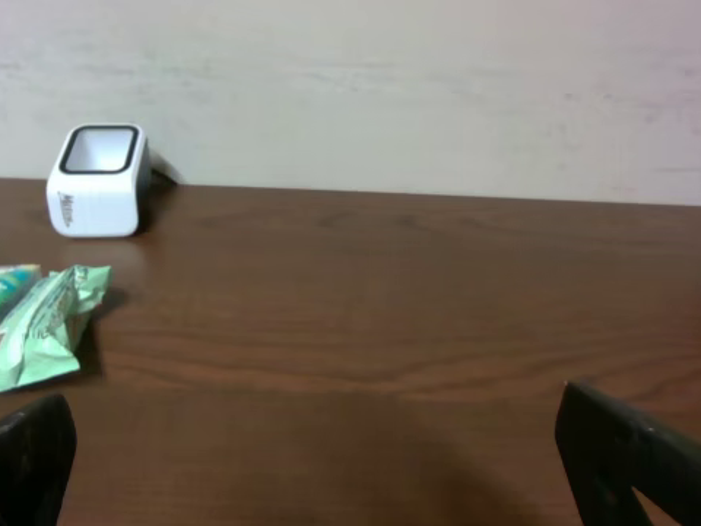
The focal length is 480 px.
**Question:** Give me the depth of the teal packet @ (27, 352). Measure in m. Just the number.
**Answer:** 0.298

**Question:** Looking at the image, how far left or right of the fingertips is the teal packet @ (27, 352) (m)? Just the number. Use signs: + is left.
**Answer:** 0.178

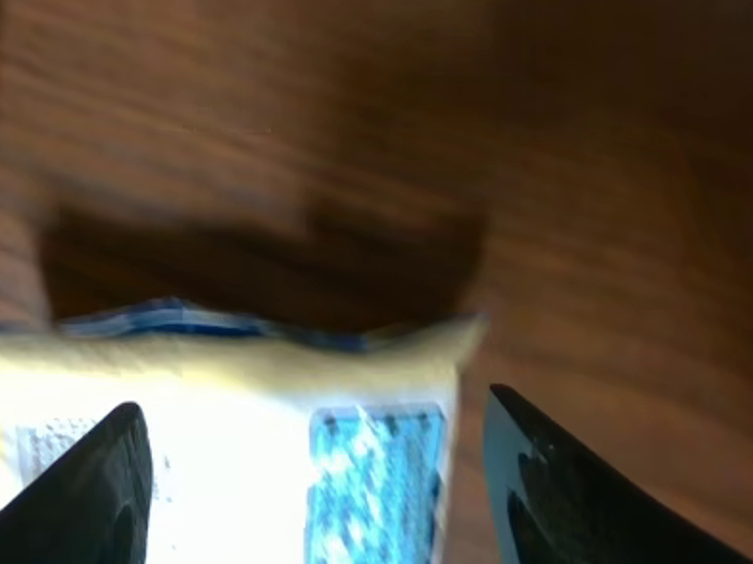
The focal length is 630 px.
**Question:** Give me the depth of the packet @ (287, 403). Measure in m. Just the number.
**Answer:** 0.133

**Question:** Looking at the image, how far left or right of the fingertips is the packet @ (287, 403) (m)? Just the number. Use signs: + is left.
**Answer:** 0.003

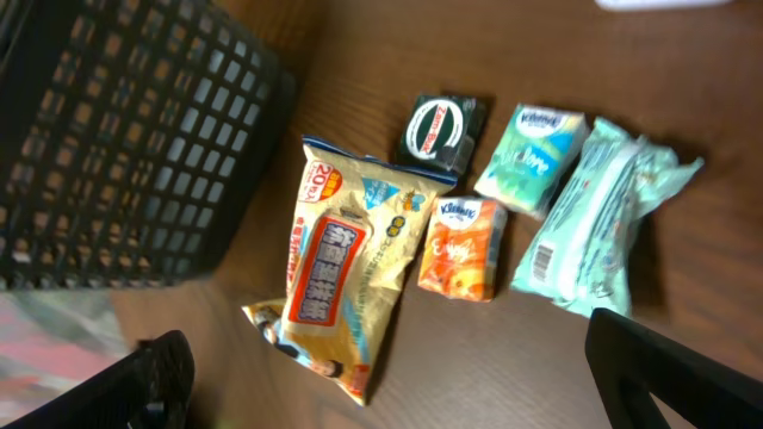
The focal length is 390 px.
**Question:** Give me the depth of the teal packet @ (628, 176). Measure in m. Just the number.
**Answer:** 0.218

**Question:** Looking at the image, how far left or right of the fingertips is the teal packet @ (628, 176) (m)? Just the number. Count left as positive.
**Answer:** -0.142

